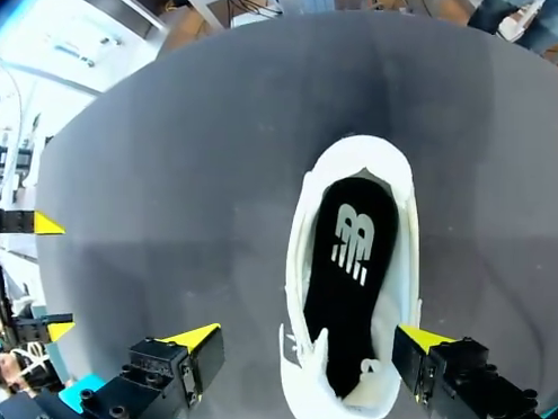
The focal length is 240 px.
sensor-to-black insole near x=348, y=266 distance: 16.8 cm
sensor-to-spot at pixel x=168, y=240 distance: 27.4 cm
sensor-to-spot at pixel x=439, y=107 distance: 19.3 cm
